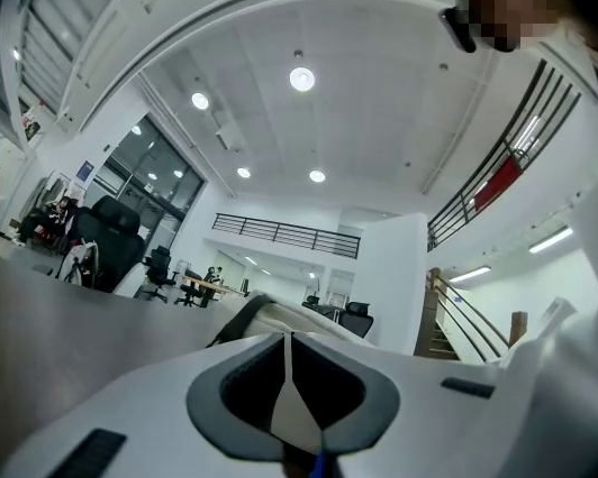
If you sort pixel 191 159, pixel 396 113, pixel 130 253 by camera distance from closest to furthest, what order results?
pixel 130 253, pixel 396 113, pixel 191 159

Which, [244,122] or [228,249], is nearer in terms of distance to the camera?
[244,122]

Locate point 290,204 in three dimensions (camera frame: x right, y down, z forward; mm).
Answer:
(-342, -1434, 7001)

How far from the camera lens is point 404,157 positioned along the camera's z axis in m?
4.798

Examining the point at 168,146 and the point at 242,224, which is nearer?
the point at 168,146

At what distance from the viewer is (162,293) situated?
3298 mm

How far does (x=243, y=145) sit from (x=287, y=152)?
1.660 metres

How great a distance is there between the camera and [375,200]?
628.9cm

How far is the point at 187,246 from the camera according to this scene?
5616 mm

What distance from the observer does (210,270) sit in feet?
12.461

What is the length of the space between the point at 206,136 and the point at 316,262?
5.887 meters

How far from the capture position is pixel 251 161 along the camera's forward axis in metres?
6.315

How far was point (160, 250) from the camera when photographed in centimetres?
307.5

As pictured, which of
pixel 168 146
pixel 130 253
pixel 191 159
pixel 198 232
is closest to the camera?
pixel 130 253

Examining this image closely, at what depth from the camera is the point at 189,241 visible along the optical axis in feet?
18.697

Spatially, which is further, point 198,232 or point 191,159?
point 198,232

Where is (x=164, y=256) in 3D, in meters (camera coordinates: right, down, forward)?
(-3.026, 0.357, 3.162)

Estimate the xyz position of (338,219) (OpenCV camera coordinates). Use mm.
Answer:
(1548, -771, 6533)

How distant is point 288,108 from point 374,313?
5.502 m

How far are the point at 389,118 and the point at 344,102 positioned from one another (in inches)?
51.03

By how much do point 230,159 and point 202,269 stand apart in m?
4.766

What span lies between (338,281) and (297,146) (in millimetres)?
5064

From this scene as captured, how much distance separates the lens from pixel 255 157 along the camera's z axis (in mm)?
6162
